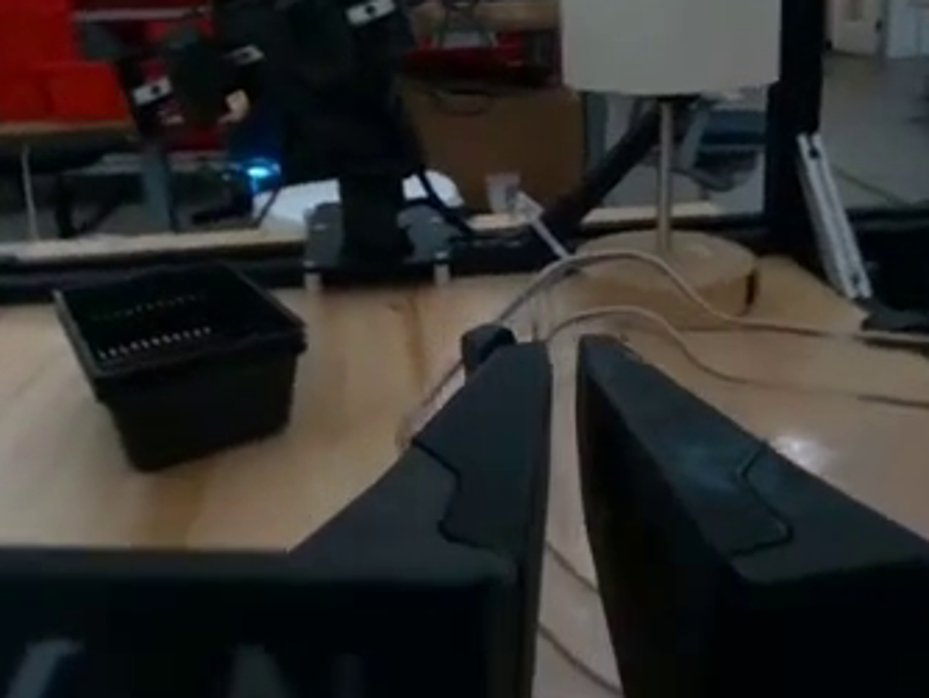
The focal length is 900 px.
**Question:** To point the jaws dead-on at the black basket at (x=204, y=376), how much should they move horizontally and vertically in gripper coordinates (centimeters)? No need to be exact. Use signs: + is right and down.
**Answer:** -17, 19

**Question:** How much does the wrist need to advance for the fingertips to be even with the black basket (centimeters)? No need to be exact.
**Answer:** 33

